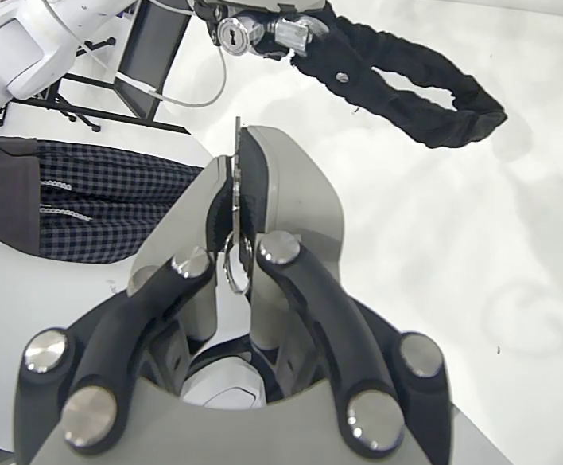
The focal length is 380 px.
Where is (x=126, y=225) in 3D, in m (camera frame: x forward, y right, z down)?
(0.926, -0.385, -0.014)

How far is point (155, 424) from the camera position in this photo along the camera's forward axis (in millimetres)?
64

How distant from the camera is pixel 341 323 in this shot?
77 millimetres

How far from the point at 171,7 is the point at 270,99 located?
75.8cm

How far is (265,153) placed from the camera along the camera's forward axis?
0.106 metres

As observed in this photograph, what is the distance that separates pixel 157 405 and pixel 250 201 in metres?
0.058

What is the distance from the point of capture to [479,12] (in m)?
0.410

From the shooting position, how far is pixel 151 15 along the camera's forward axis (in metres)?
1.191

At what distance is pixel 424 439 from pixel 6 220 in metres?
0.870

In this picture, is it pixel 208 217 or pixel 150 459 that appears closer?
pixel 150 459

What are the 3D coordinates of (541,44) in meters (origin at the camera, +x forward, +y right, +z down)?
(0.379, 0.276, -0.194)

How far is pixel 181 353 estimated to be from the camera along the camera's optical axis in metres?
0.090

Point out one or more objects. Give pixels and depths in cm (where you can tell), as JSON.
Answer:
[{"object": "keyhole", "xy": [232, 36], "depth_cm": 17.2}, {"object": "key ring", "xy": [228, 272]}]

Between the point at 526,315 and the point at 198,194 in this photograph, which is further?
the point at 526,315

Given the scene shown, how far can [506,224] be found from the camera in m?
0.421

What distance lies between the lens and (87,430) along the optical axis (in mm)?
59

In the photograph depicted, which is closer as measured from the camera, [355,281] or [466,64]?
[466,64]

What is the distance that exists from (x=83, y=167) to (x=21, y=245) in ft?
0.777
